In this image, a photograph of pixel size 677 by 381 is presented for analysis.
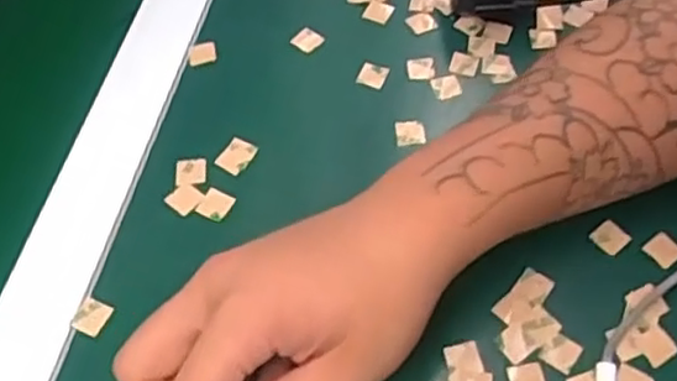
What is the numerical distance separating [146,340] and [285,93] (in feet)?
0.625

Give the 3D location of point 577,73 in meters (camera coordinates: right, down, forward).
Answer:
(0.112, -0.054, 0.360)

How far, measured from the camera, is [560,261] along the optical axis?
1.271 ft

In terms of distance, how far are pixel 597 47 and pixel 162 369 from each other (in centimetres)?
23.9

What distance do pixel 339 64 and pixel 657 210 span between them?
0.196 metres

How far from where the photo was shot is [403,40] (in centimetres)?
47.2

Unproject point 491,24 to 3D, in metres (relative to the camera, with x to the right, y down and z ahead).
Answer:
(0.092, -0.100, 0.467)

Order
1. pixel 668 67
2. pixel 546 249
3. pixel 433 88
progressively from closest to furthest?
1. pixel 668 67
2. pixel 546 249
3. pixel 433 88

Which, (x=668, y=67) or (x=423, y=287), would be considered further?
(x=668, y=67)

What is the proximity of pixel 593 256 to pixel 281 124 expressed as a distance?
0.597ft

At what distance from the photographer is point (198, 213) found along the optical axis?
16.23 inches

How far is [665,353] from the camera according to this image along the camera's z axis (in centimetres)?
35.9

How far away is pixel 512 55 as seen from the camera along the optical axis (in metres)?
0.459

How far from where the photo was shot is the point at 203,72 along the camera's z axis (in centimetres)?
45.9

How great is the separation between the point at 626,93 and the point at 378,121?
5.59 inches

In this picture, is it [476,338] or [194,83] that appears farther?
[194,83]

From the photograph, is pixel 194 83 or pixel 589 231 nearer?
pixel 589 231

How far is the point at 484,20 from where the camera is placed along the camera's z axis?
466mm

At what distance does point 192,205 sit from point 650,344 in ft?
0.765

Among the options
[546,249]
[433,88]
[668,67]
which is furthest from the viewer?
[433,88]

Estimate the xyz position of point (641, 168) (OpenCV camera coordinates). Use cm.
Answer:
(14.1, -1.0, 36.1)

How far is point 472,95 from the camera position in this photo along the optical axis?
1.470ft

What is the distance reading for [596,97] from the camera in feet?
1.154
